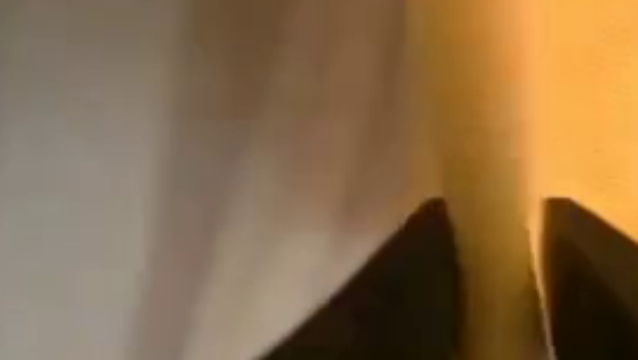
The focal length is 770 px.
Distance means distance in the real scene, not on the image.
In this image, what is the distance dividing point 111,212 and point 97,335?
1.12 inches

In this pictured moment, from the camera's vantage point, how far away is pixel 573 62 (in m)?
0.17

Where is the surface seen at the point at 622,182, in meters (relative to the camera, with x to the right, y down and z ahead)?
(0.080, 0.001, 0.194)

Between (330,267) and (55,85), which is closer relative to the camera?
(55,85)

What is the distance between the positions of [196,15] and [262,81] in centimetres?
1.9

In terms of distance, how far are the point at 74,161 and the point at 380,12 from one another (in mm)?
67

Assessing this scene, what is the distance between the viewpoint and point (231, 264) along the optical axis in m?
0.17

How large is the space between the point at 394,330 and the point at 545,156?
126mm

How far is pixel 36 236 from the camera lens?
0.524 feet

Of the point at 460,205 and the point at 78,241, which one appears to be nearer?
the point at 460,205

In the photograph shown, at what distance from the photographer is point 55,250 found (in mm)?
162

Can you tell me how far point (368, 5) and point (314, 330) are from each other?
0.10 metres

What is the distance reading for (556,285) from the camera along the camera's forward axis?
9.1 centimetres

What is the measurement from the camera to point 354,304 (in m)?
0.07

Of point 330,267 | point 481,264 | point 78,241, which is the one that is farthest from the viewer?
point 330,267

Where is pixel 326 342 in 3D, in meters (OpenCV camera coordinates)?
(0.001, 0.014, 0.067)

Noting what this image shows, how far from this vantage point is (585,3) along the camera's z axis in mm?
169

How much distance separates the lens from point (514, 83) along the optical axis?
0.563ft

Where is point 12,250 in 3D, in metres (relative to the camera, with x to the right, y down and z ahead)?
(-0.058, 0.013, 0.160)

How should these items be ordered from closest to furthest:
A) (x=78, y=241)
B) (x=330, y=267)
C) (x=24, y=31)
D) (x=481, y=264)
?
(x=481, y=264) < (x=24, y=31) < (x=78, y=241) < (x=330, y=267)

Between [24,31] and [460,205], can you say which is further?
[24,31]

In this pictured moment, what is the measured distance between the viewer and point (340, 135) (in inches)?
6.63
